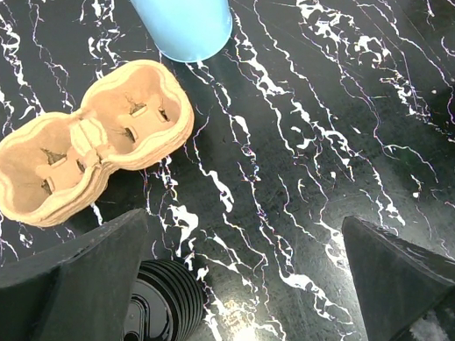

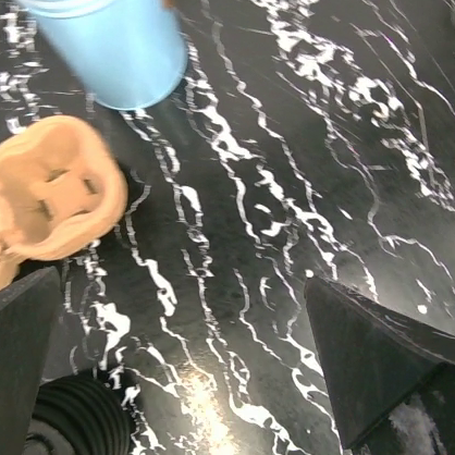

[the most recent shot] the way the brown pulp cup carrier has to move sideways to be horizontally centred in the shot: right.
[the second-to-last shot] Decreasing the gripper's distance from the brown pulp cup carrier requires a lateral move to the left.
